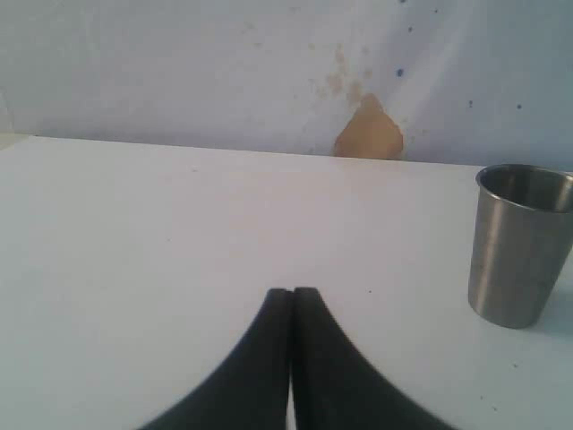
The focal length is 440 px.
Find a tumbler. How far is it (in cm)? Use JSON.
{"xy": [518, 244], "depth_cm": 32.7}
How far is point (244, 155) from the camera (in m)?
0.712
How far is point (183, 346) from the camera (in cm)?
33.6
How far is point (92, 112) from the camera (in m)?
0.744
